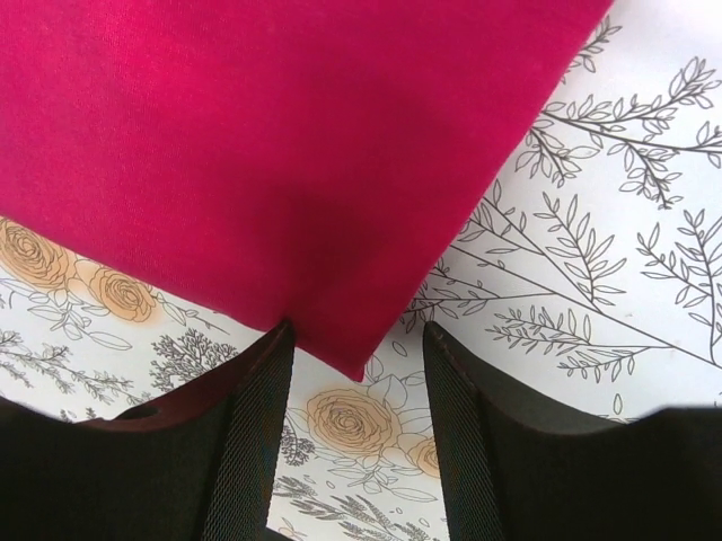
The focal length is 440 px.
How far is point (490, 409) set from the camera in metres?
0.077

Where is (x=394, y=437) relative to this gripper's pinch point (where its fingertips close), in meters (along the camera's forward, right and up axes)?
(0.033, 0.015, -0.048)

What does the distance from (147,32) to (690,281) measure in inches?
6.32

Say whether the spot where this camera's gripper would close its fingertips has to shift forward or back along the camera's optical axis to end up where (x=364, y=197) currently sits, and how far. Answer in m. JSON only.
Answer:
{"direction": "back", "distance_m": 0.024}

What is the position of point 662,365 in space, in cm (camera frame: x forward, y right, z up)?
(13.8, 9.5, -2.8)

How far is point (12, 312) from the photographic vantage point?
197 mm

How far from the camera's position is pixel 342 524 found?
0.735 feet

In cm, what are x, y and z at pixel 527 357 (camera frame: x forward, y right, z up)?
(14.8, 5.6, -2.8)

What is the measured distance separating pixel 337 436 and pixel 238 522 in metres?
0.109

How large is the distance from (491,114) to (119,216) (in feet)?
0.385

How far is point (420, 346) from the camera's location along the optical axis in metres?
0.156

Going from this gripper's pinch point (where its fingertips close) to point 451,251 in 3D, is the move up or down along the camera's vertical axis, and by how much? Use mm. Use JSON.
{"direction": "up", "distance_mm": 26}

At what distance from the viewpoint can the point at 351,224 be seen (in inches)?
5.11

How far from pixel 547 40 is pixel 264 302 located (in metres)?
0.109

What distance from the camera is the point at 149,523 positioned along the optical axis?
2.23 inches

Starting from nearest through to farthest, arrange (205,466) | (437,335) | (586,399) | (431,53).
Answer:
(205,466)
(431,53)
(437,335)
(586,399)

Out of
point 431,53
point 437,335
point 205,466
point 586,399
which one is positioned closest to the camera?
point 205,466

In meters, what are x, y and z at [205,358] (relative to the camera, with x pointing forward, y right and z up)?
(0.184, -0.065, -0.035)

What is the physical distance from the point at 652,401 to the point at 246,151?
0.152m

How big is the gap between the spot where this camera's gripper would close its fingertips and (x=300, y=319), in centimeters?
2.0

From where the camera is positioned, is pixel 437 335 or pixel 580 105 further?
pixel 437 335

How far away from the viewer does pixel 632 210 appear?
117mm

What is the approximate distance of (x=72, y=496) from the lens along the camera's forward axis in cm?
4.2

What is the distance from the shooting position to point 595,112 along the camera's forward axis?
0.108 meters

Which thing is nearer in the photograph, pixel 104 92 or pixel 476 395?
pixel 476 395

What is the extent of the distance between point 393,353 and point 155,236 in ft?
0.295

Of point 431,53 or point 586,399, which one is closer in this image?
point 431,53
